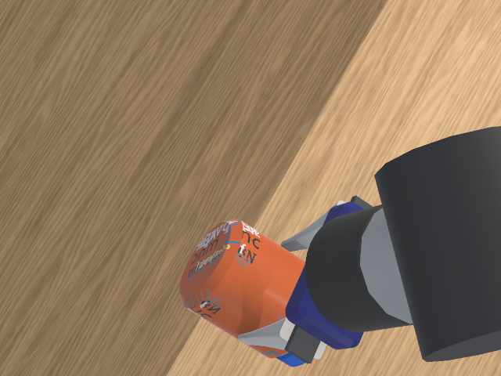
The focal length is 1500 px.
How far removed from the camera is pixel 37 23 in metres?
2.400

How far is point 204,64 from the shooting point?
2377 millimetres

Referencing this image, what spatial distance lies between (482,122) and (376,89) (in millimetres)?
106

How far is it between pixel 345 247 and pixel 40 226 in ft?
4.856

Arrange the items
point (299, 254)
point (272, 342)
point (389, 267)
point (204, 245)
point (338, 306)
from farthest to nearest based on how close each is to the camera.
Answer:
point (299, 254) > point (204, 245) > point (272, 342) > point (338, 306) > point (389, 267)

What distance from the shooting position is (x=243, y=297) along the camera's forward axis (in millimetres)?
1020

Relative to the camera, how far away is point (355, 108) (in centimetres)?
144.2

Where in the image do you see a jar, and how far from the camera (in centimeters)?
[241, 282], 101.7 centimeters

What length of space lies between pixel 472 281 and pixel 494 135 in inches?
3.11

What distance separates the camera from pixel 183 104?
2362 mm

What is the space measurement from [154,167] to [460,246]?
1577 millimetres

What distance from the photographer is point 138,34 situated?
239.2 centimetres

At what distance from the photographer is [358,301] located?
886 mm

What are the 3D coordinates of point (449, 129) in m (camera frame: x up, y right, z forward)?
(0.056, 0.190, 1.435)

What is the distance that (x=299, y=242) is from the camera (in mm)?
1045

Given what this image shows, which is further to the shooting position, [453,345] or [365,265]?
[365,265]

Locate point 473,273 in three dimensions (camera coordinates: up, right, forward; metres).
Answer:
(-0.044, 0.116, 0.779)

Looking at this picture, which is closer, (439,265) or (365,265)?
(439,265)
